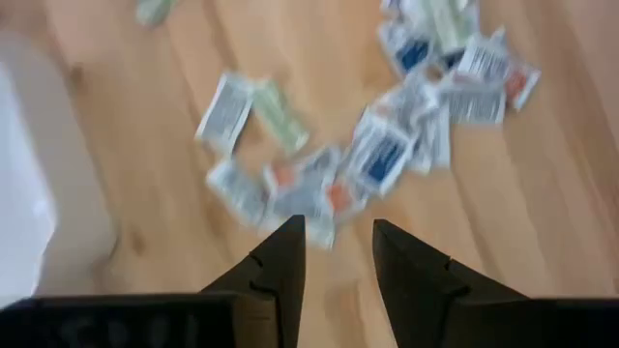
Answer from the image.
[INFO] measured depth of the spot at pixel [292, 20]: 24.6 centimetres.
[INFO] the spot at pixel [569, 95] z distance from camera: 23.8 centimetres.
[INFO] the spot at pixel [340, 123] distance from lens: 24.6 centimetres.
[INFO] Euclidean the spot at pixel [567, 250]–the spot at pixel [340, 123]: 20.2 centimetres.
